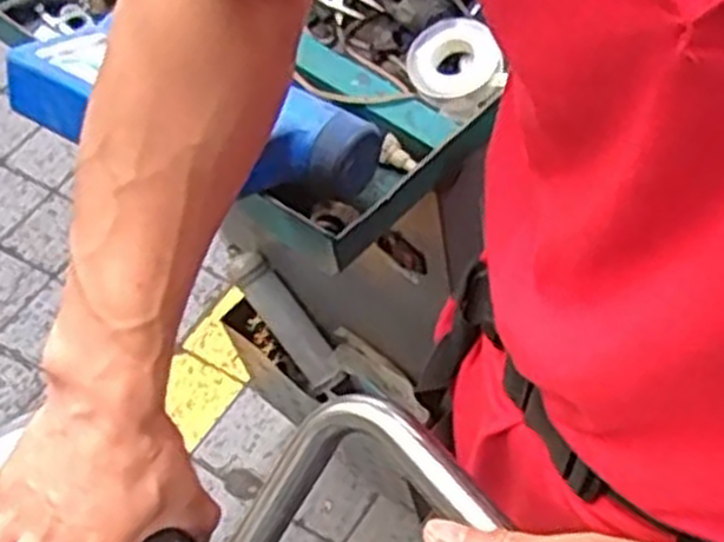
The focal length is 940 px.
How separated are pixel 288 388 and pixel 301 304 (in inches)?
4.39

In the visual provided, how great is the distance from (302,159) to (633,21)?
443 millimetres

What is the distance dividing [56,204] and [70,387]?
1.53 m

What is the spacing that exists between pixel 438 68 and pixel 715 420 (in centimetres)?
48.5

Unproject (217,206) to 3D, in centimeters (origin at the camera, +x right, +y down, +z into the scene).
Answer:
(-7.5, -3.4, 52.5)

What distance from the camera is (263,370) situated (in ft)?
4.10

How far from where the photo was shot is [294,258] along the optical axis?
1192mm

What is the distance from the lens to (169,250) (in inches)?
20.19

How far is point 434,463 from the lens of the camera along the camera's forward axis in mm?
441

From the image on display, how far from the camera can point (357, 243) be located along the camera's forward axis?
658 mm

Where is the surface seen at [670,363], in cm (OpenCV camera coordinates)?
(10.2, 3.1, 29.9)

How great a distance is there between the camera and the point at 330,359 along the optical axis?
119.2cm

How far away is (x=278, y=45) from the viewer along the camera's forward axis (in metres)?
0.50

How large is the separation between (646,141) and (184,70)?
0.919 ft

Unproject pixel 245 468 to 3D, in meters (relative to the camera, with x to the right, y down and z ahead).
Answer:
(-0.186, 0.328, 1.598)

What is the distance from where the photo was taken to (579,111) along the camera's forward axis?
0.965 ft

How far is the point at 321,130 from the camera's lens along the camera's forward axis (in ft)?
2.16
